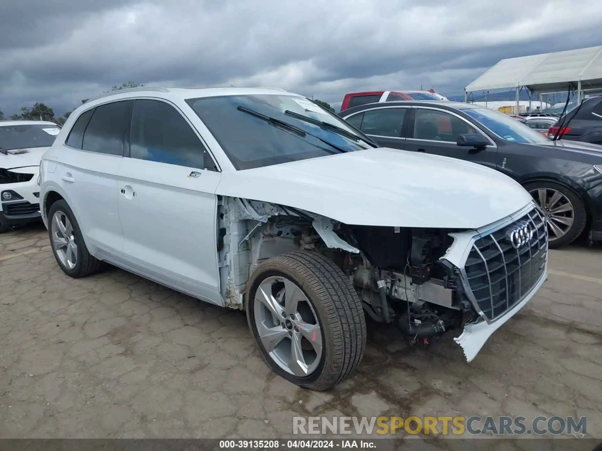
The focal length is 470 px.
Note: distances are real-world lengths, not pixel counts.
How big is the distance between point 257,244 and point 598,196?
3.89 meters

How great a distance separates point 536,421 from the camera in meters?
2.46

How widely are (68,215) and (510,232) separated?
385cm

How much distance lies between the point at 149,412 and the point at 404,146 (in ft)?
15.2

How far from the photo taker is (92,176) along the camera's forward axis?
4020 millimetres

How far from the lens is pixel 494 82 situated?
23.9 meters

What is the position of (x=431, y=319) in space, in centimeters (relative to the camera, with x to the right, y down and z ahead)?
(73, 52, 262)

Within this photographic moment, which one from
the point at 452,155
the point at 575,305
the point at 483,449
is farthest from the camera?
the point at 452,155

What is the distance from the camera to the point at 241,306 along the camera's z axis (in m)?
3.11

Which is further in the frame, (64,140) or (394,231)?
(64,140)

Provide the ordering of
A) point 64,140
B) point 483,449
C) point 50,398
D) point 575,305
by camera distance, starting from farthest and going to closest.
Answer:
1. point 64,140
2. point 575,305
3. point 50,398
4. point 483,449

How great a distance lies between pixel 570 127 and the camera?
301 inches

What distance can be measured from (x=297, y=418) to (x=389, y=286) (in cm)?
89

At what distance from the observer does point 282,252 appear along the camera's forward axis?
317 cm

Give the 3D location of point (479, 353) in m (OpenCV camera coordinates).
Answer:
(1.18, 0.84, 3.12)

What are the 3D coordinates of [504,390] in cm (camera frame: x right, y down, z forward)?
(118, 95, 273)

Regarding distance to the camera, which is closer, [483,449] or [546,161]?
[483,449]

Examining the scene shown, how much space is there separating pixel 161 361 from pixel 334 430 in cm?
134

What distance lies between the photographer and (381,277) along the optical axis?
8.93 ft

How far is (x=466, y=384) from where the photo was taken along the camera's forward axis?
280cm

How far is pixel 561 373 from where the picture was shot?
9.37ft

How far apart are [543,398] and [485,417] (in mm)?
394
